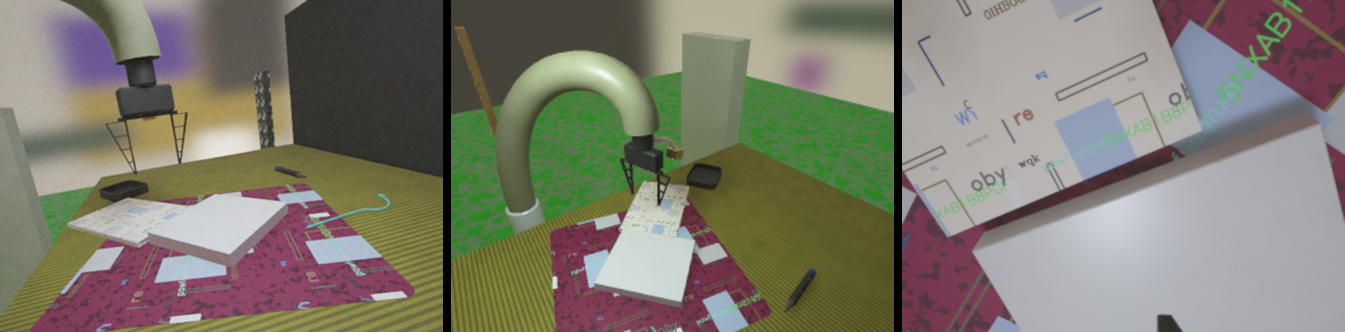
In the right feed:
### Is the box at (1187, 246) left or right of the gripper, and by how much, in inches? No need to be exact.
About 3 inches right.

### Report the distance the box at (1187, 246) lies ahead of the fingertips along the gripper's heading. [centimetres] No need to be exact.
9 centimetres.

